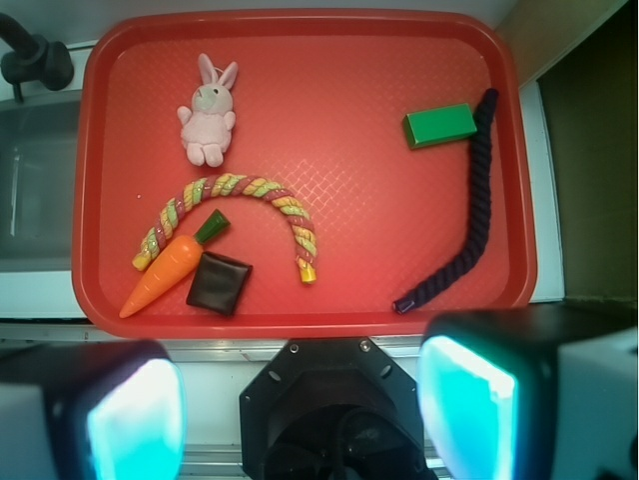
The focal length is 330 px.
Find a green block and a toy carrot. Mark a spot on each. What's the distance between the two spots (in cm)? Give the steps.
Green block: at (439, 126), depth ≈ 29.6 cm
Toy carrot: at (168, 268), depth ≈ 27.7 cm
Difference in the image plane ≈ 27.2 cm
Depth difference = 29.6 - 27.7 = 1.9 cm
Total distance = √(difference in the image plane² + depth difference²) = √(27.2² + 1.9²) = 27.3 cm
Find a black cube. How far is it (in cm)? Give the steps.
Location: (219, 283)
Opposite edges: (210, 310), (228, 258)
Size in pixels = √((228 - 210)² + (310 - 258)²) = 55 px
True size ≈ 4.7 cm
Depth = focal length · true size / size in pixels = 330 · 4.7 / 55 = 28.2 cm
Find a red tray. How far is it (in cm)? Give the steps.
Location: (300, 30)
Opposite edges: (76, 174), (527, 174)
Size in pixels = 527 - 76 = 451 px
True size ≈ 41.5 cm
Depth = focal length · true size / size in pixels = 330 · 41.5 / 451 = 30.4 cm
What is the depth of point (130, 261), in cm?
29.7
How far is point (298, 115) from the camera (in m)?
0.310
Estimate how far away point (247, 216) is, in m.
0.300
